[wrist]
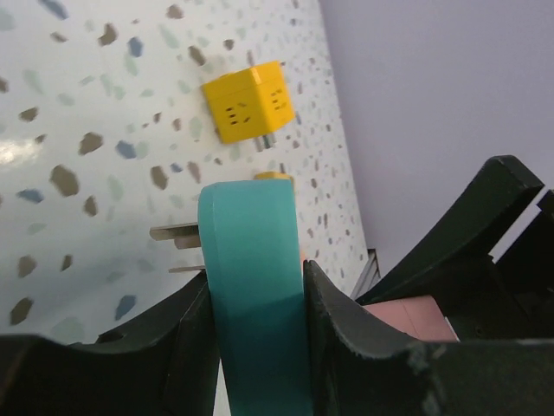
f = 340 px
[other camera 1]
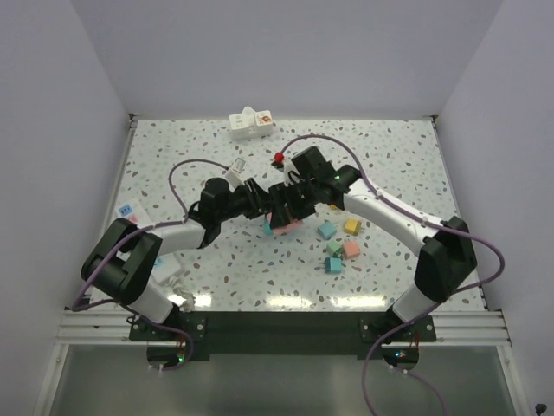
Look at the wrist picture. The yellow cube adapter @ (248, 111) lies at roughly 12 in from the camera.
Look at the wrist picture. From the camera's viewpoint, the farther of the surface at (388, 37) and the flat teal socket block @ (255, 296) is the surface at (388, 37).
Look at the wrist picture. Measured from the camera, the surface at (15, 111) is 7 in away.
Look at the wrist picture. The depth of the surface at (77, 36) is 8 in.
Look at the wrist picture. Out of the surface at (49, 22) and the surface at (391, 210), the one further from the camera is the surface at (391, 210).
